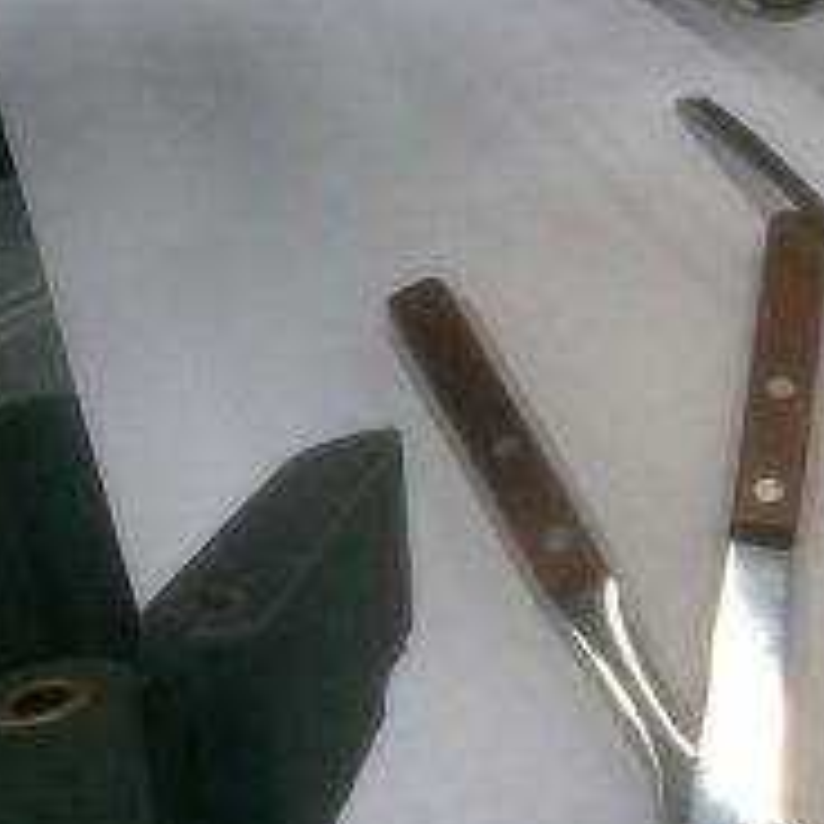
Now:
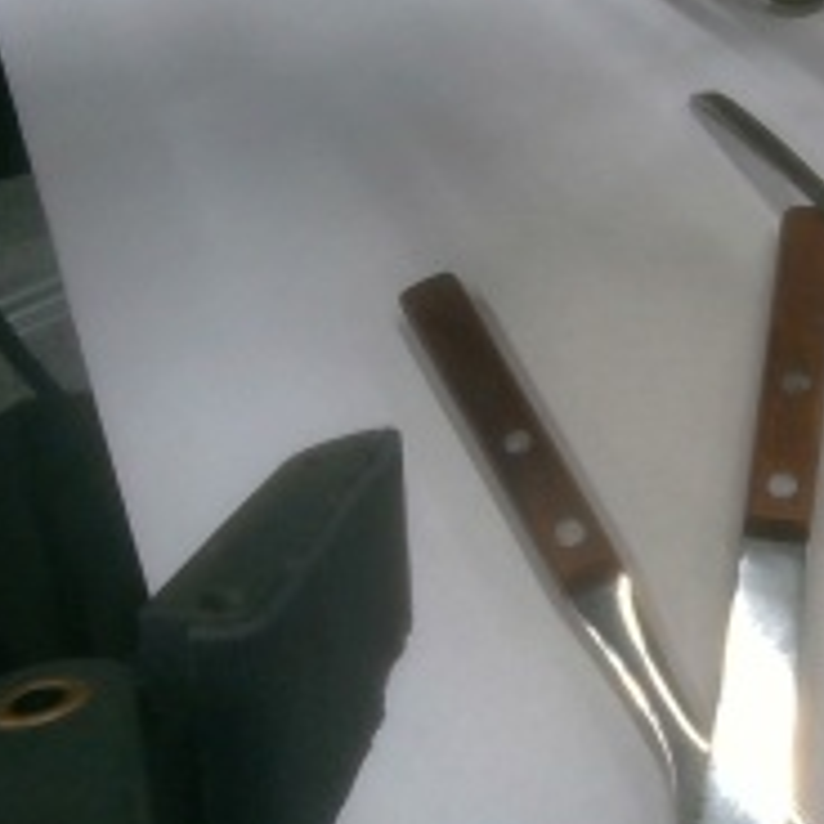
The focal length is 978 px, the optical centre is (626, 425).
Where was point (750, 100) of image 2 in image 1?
[736, 105]
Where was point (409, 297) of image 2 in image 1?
[397, 302]
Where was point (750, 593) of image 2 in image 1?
[737, 598]
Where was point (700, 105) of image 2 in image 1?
[687, 109]
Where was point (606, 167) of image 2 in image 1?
[594, 172]
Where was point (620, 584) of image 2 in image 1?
[607, 589]
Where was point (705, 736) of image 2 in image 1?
[692, 741]
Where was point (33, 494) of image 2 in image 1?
[18, 500]
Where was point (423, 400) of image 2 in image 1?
[409, 406]
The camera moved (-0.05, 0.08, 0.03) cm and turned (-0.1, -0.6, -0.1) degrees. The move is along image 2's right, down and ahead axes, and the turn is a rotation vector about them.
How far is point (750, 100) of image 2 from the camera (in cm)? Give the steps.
In image 1: (736, 105)
Lens distortion: small
With the camera's turn undone = (736, 105) rotated by (0.1, 0.6, 0.1) degrees = (747, 103)
Parallax in x = 747 - 750 = -3 px, too small to triangulate
Depth by eye ≈ 29.7 cm
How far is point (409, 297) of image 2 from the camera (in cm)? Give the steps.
In image 1: (397, 302)
Lens distortion: small
With the camera's turn undone = (397, 302) rotated by (0.1, 0.6, 0.1) degrees = (408, 300)
Parallax in y = 300 - 297 = 3 px, too small to triangulate
Depth by eye ≈ 24.3 cm
